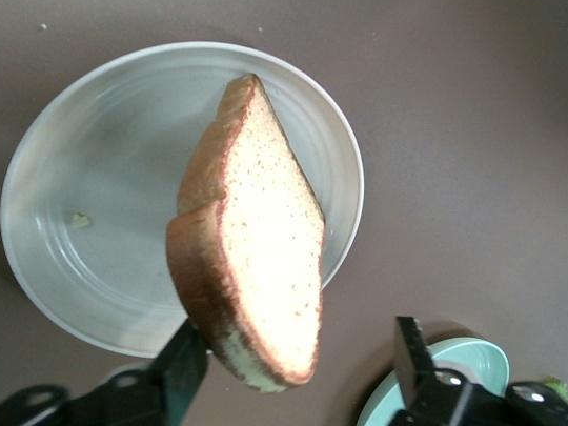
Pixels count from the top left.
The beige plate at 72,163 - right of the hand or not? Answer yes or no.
No
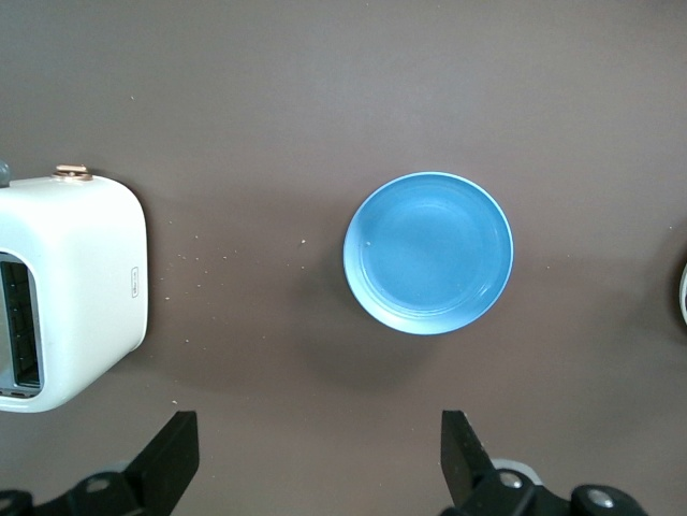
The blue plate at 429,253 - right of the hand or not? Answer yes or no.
Yes
